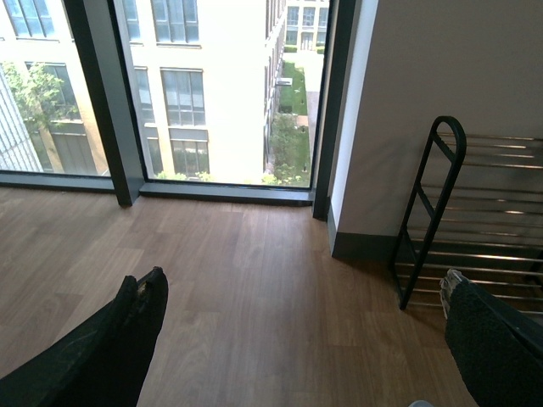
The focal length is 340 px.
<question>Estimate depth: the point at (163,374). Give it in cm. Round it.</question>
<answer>Approximately 70 cm.</answer>
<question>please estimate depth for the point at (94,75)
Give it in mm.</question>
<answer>1032 mm from the camera.</answer>
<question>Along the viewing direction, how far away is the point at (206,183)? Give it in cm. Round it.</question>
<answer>Close to 138 cm.</answer>
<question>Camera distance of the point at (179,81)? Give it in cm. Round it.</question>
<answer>Depth: 123 cm.</answer>
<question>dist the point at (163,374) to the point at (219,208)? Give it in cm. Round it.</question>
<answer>63 cm</answer>
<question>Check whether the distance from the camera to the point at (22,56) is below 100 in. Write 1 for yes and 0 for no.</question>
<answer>1</answer>
